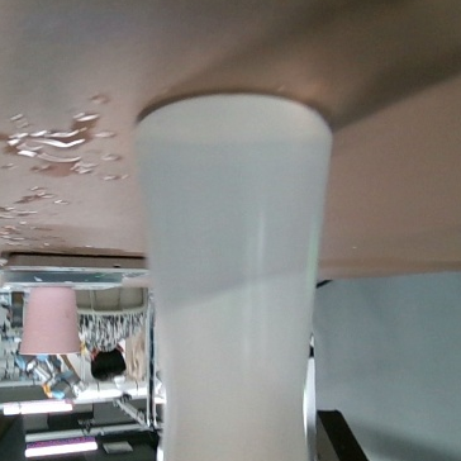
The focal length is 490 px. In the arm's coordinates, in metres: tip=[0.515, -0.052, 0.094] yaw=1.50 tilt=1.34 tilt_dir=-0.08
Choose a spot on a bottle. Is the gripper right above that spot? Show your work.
Bottle: at (233, 312)
Where the gripper would land: (172, 417)
Gap right in the picture ≈ 0.020 m
Gap up in the picture ≈ 0.018 m
Picture right, in the arm's axes = (cos(yaw), sin(yaw)) = (cos(1.50), sin(1.50)) = (0.071, 0.997)
Picture up, in the arm's axes = (-sin(yaw), cos(yaw)) = (-0.997, 0.071)
Move = gap right · picture right + gap up · picture up = 0.020 · (0.071, 0.997) + 0.018 · (-0.997, 0.071) = (-0.017, 0.021) m
New position = tip + move = (0.515, -0.052) + (-0.017, 0.021) = (0.498, -0.031) m
Length of the move = √((-0.017)² + 0.021²) = 0.027 m
Lined up (within 0.02 m)? 0.027 ≥ 0.02, so no
